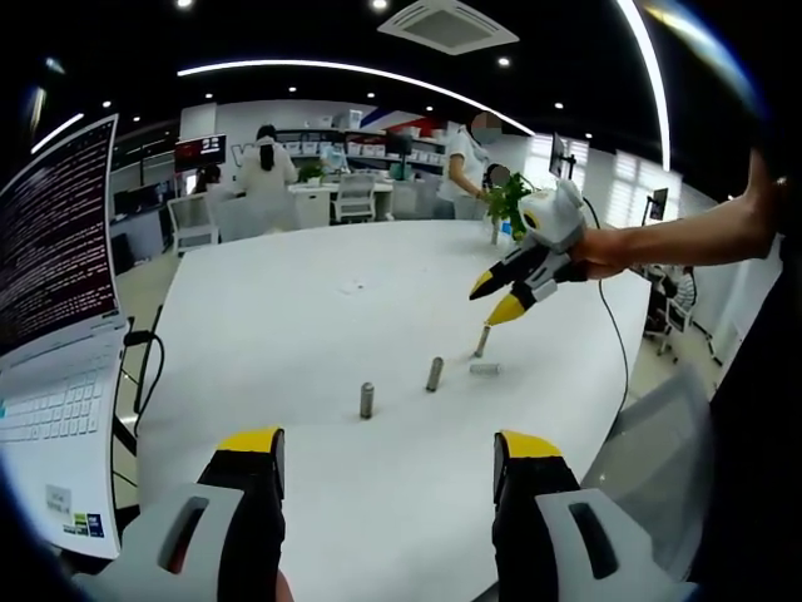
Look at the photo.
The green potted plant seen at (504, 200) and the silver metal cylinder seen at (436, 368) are 73.3 cm apart.
